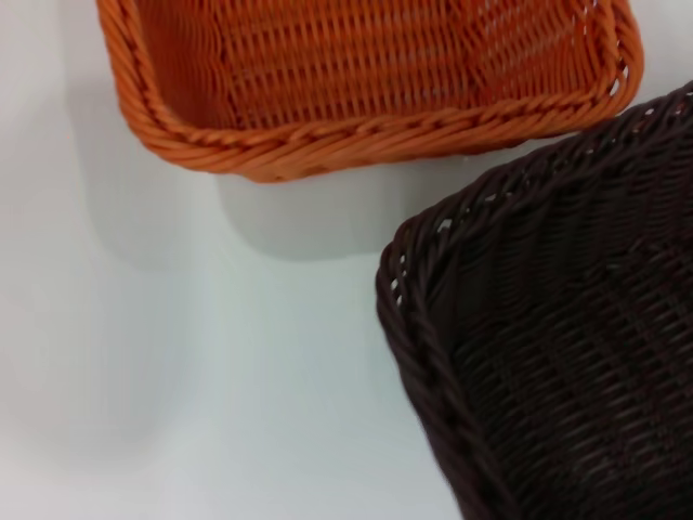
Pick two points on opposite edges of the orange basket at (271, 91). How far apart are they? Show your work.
Actual span ≈ 18.9 cm
Opposite edges: (118, 91), (635, 91)
Span in the image = 635 − 118 = 517 px
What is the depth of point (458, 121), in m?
0.242
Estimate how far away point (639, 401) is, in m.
0.298
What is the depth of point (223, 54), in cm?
33.1
